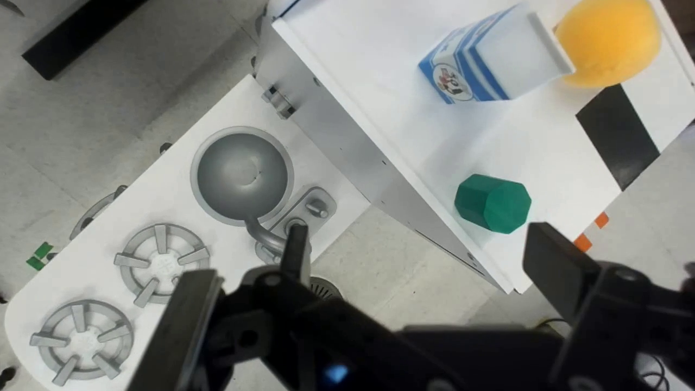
The green block near (491,203) sits 0.276 m from the camera.
The spot at pixel (294,254) sits 0.128 m from the camera.
The toy sink near (243,177) sits 0.668 m from the camera.
